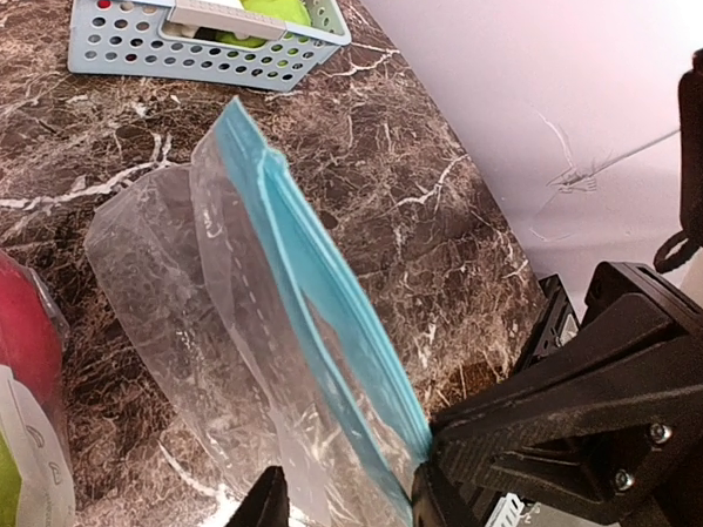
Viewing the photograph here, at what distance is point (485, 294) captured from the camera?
43.0 centimetres

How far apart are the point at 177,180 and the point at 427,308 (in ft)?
0.774

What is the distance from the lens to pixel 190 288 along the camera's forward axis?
23.1 centimetres

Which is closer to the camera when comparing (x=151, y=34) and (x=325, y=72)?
(x=151, y=34)

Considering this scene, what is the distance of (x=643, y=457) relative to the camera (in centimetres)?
8.2

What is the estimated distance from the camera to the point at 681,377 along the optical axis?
7.5cm

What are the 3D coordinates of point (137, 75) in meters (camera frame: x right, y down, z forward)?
(-0.158, -0.141, 0.249)

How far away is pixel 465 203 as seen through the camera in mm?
465

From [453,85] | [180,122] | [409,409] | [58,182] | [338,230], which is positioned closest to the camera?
[409,409]

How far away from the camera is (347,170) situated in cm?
35.4

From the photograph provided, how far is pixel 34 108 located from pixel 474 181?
0.480m

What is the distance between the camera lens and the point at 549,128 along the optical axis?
0.500 meters

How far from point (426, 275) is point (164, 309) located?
0.238 metres

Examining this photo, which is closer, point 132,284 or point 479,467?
point 479,467

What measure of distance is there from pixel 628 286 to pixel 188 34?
0.283 metres

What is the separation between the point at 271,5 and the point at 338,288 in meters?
0.268

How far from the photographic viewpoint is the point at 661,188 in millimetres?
432

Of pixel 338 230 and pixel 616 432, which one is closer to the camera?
pixel 616 432

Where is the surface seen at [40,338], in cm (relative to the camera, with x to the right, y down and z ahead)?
(-11.9, 2.8, 12.0)

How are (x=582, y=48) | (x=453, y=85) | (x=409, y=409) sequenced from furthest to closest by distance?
1. (x=453, y=85)
2. (x=582, y=48)
3. (x=409, y=409)

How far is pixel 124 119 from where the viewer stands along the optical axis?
0.234 metres

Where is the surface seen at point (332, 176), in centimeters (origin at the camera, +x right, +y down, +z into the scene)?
(-1.6, -7.4, 34.0)

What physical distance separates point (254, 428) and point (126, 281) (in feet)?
0.381
